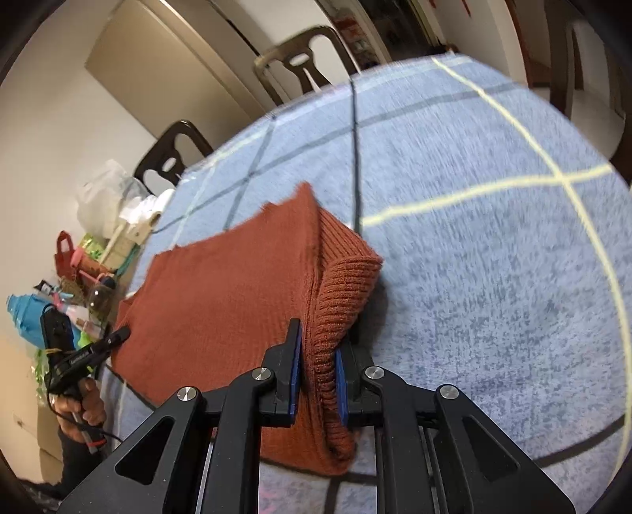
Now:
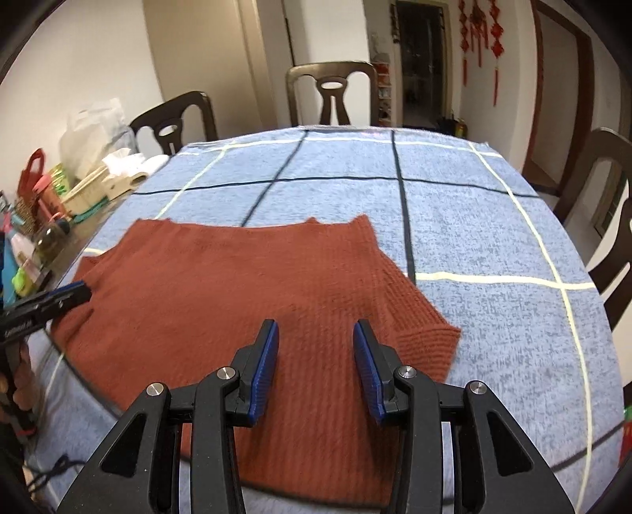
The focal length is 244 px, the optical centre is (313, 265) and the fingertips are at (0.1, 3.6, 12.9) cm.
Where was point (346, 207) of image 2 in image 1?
[303, 177]
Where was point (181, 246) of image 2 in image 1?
[184, 265]
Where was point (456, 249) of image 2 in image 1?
[409, 177]
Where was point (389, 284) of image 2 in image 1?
[324, 240]
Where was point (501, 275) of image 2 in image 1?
[468, 189]
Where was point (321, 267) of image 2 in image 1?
[272, 246]
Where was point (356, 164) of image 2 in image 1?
[316, 130]
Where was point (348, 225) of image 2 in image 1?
[292, 198]
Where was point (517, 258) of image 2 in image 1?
[491, 162]
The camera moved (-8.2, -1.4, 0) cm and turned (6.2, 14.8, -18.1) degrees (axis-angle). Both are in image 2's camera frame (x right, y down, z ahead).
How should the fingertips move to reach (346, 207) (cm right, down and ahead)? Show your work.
Same point in image 1: (303, 177)
Lens distortion: small
With the camera's turn undone = (303, 177) rotated by (-6.2, -14.8, 18.1) degrees = (265, 195)
Disparity in x = 265 - 346 = -81 px
Pixels from centre = 265 - 313 = -48 px
Depth = (focal length × move right - pixels from centre × move ahead) / disparity = (244 × (-8.2) - (-48) × 0) / (-81) = (-2000.8 - 0) / (-81) = -2000.8 / (-81) = 24.7 cm
Right of the camera ≈ 3.4 cm
Down from the camera ≈ -6.1 cm
From the fingertips = (right, down, depth) - fingertips = (3.4, -6.1, 24.7) - (0.1, 3.6, 12.9) = (3.3, -9.7, 11.8) cm
Between the fingers? no
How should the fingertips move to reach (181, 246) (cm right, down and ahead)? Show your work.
Same point in image 1: (184, 265)
Lens distortion: significant, but it mostly cancels in the depth
With the camera's turn undone = (184, 265) rotated by (-6.2, -14.8, 18.1) degrees = (94, 235)
Disparity in x = 94 - 181 = -87 px
Pixels from centre = 94 - 313 = -219 px
Depth = (focal length × move right - pixels from centre × move ahead) / disparity = (244 × (-8.2) - (-219) × 0) / (-87) = (-2000.8 - 0) / (-87) = -2000.8 / (-87) = 23.0 cm
Right of the camera ≈ -14.0 cm
Down from the camera ≈ -2.1 cm
From the fingertips = (right, down, depth) - fingertips = (-14.0, -2.1, 23.0) - (0.1, 3.6, 12.9) = (-14.1, -5.7, 10.1) cm
Between the fingers? no
